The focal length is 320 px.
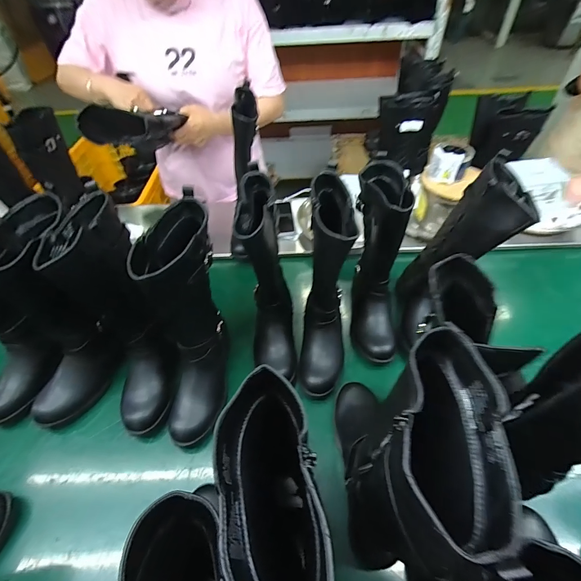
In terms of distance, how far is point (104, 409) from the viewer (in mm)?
601

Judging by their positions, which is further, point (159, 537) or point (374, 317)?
point (374, 317)

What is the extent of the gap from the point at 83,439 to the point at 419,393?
1.977 ft

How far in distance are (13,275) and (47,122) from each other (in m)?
0.530

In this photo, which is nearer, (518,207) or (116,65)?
(518,207)

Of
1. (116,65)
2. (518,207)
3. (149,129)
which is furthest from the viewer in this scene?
(116,65)

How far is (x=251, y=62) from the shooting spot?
827mm

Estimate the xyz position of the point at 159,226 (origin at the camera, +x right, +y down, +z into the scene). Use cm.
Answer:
(-17.6, -8.7, 43.5)

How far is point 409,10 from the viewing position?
1500 mm

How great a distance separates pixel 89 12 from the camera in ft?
2.677

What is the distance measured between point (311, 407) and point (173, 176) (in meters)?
0.837

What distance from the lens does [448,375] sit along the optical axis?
0.945 feet

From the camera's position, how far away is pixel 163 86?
2.681 ft

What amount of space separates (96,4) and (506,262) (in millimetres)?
1520

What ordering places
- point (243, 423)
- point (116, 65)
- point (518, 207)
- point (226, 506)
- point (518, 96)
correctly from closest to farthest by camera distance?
point (226, 506) < point (243, 423) < point (518, 207) < point (116, 65) < point (518, 96)

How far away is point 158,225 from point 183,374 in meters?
0.256

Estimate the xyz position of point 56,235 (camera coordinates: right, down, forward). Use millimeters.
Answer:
(-316, -74, 438)

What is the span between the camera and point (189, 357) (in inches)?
21.77

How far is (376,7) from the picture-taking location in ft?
4.912

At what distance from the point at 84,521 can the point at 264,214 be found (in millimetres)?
579

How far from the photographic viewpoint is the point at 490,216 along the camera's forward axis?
49.8 centimetres

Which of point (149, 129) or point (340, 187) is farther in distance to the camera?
point (149, 129)

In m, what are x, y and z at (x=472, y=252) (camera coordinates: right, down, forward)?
(0.297, -0.062, 0.529)
